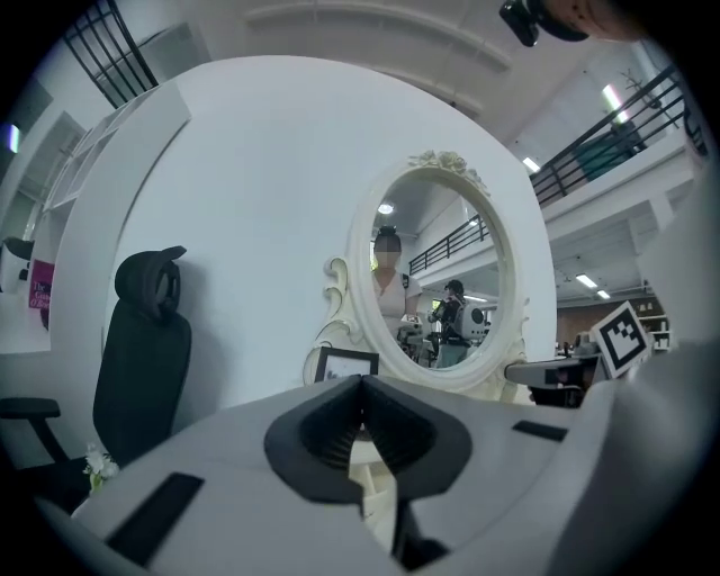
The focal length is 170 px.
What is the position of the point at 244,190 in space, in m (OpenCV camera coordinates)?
(-0.337, -0.292, 0.401)

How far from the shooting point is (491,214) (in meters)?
0.46

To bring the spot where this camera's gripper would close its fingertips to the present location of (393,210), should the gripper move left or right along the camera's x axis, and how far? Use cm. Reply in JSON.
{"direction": "right", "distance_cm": 8.1}

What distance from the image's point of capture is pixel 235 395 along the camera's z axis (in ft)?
1.07

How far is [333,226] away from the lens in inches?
16.05

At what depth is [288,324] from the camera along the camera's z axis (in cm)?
36.8

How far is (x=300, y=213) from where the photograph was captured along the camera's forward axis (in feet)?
1.33

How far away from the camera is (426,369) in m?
0.35

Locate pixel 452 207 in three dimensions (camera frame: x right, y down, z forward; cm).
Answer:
(29.2, -25.8, 46.3)

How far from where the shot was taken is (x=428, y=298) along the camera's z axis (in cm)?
40.6

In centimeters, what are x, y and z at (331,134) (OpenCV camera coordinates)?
(-9.5, -52.6, 45.0)

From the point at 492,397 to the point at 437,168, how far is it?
688 millimetres

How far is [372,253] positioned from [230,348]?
0.41 m

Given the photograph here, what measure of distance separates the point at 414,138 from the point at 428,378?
75.7cm

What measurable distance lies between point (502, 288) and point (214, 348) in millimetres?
840

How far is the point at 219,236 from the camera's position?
377mm

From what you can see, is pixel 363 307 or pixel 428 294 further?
pixel 428 294

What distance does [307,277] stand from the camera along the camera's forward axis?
1.271ft

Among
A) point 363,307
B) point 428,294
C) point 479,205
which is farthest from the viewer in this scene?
point 479,205

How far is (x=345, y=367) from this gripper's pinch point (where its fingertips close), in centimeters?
22.0

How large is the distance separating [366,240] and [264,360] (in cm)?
36.4

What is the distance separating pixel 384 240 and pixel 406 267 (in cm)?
8.7

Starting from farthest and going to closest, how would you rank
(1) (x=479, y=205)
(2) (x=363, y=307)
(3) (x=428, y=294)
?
(1) (x=479, y=205)
(3) (x=428, y=294)
(2) (x=363, y=307)

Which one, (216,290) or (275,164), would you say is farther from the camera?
(275,164)

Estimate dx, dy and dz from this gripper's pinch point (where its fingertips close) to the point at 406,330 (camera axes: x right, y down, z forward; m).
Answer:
(0.101, 0.041, 0.270)

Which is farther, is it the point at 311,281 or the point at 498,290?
the point at 498,290

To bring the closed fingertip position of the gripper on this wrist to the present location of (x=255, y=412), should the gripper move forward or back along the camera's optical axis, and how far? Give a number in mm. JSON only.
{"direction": "back", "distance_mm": 52}
